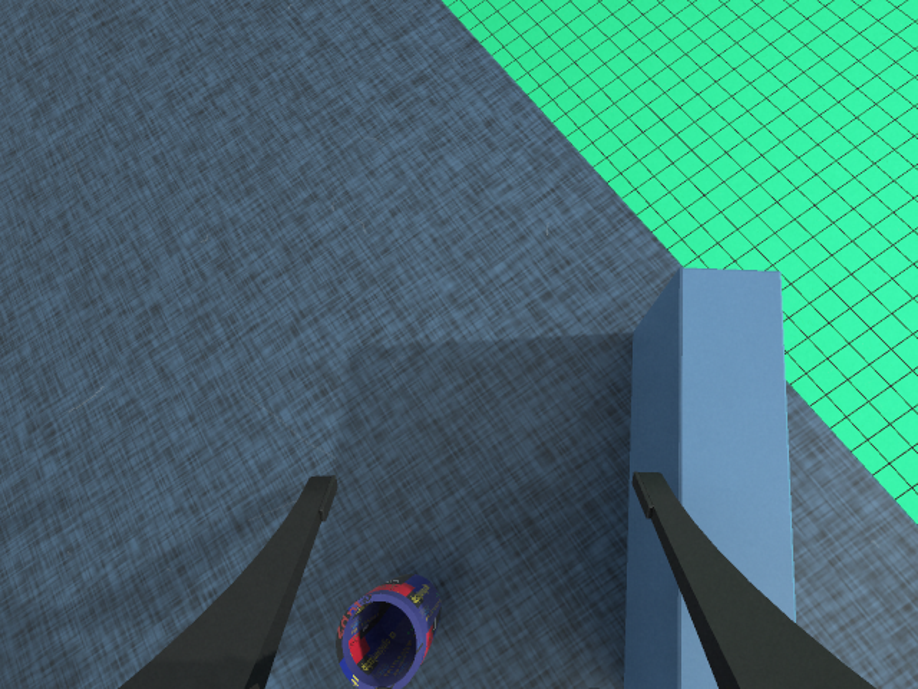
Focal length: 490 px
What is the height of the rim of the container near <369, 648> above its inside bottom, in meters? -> 0.042
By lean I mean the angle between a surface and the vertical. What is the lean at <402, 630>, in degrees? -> 90
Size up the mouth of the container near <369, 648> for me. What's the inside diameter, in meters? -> 0.031
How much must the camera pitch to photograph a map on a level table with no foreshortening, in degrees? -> 16
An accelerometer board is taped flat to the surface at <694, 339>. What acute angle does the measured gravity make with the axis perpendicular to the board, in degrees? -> 0
